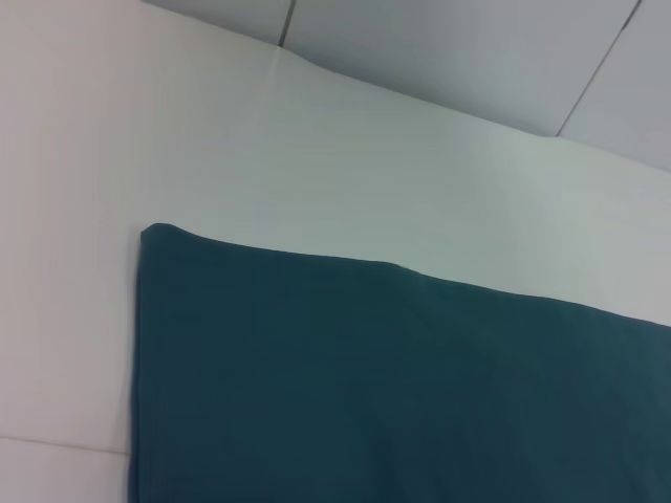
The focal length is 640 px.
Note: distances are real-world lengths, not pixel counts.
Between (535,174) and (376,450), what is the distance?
1.576 feet

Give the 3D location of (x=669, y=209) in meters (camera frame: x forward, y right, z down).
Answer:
(0.791, 0.417, -0.057)

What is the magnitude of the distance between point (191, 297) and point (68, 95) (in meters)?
0.24

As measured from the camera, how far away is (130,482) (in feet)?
0.92

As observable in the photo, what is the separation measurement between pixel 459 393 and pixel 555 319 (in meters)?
0.14

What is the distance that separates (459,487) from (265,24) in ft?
1.88

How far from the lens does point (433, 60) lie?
0.77m

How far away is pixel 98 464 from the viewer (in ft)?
0.93

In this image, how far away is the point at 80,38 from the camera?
591 mm

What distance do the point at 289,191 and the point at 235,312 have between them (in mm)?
162

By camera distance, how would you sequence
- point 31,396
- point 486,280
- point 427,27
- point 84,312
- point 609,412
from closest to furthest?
point 31,396, point 84,312, point 609,412, point 486,280, point 427,27

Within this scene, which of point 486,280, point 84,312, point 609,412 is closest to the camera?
point 84,312

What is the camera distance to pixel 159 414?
1.012ft

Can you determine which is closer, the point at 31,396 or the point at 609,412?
the point at 31,396

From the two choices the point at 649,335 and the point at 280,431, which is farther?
the point at 649,335

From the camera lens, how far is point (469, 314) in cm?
46.5

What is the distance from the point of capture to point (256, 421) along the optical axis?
32.6 centimetres

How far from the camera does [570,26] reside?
29.99 inches

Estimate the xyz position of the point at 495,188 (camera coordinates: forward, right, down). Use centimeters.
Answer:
(66.1, 17.2, -7.0)

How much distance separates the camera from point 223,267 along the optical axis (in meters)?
0.41

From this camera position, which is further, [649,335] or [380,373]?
[649,335]

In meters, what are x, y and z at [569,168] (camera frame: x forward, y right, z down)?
(0.781, 0.293, -0.107)
